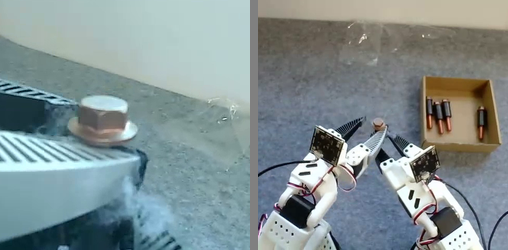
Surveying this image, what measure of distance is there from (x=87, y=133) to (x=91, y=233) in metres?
0.035

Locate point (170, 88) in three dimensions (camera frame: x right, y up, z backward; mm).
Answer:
(69, 55, -532)

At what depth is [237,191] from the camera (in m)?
0.338

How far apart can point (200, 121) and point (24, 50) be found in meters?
0.406

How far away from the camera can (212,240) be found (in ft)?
0.924

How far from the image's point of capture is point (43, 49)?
66.3 centimetres

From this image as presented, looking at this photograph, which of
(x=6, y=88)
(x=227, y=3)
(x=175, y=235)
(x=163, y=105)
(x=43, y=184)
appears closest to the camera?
(x=43, y=184)

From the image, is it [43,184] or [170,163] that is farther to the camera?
[170,163]

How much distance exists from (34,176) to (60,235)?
0.044 metres

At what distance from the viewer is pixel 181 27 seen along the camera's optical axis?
48.6 cm

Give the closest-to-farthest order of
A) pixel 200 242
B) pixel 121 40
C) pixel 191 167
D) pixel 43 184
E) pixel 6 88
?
pixel 43 184 → pixel 6 88 → pixel 200 242 → pixel 191 167 → pixel 121 40

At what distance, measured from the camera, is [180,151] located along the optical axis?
1.297 ft

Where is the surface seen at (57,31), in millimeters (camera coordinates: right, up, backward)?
(-121, 167, -622)

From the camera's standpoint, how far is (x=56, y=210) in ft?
0.259

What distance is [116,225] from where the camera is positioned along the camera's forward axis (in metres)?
0.113

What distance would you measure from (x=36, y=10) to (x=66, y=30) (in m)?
0.075

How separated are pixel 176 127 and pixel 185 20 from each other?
0.151m

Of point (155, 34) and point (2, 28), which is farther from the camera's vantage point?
point (2, 28)

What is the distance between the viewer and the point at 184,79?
0.513 metres

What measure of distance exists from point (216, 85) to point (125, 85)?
0.472ft

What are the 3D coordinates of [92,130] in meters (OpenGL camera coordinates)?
(-0.010, -0.002, -0.103)

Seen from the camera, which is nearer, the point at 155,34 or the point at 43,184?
the point at 43,184

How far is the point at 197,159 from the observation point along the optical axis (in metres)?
0.383
